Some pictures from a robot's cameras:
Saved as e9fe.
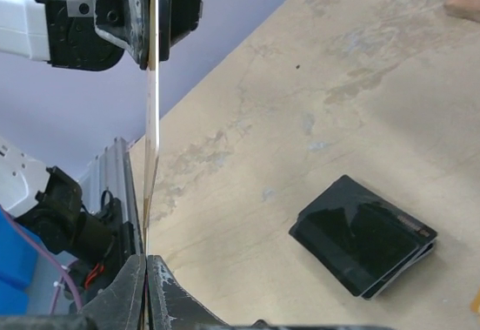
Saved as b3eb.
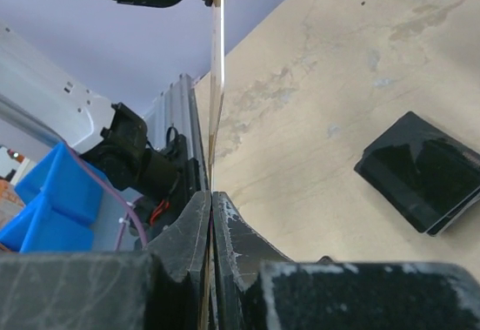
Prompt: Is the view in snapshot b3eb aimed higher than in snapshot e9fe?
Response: No

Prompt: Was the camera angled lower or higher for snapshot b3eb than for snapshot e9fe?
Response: Lower

